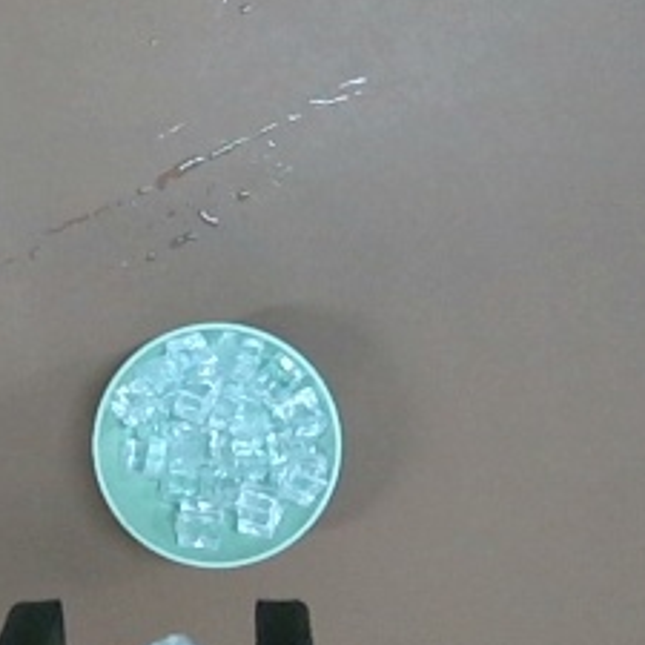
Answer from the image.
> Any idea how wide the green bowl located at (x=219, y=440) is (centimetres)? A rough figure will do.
14
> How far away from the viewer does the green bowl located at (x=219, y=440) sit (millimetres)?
621
